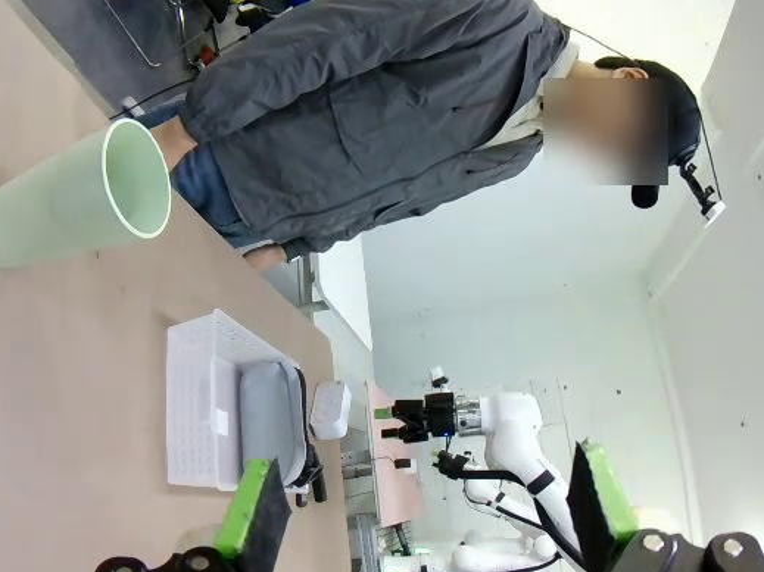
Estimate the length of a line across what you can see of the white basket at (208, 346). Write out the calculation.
Actual size ≈ 22.2 cm
Edges: (228, 316), (228, 490)
Apparent size = 490 − 316 = 174 px
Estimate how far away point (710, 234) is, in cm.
280.7
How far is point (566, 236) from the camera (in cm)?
346.0
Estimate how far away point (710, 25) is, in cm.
217.4
